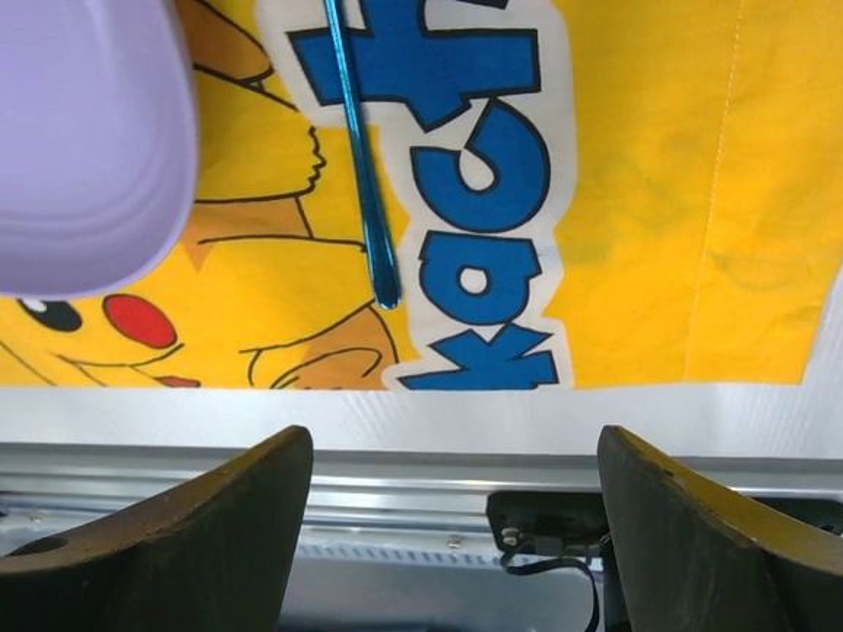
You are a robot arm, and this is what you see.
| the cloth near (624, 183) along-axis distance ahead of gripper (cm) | 7 |
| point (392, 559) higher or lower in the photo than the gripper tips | lower |
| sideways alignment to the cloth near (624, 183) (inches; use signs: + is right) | +2 |
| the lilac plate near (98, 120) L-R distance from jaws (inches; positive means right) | -4 |
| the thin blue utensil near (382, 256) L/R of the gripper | left |
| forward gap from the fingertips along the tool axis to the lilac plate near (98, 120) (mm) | 91 |
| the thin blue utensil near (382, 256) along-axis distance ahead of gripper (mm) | 82 |
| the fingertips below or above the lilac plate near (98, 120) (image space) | below |
